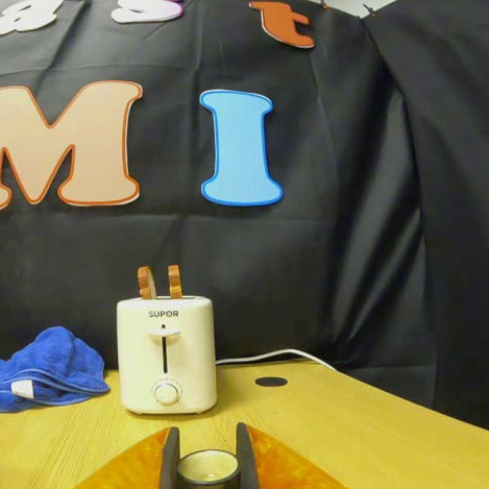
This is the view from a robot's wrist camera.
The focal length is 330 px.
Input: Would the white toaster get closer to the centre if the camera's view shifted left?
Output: yes
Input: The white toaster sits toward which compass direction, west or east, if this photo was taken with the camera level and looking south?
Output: east
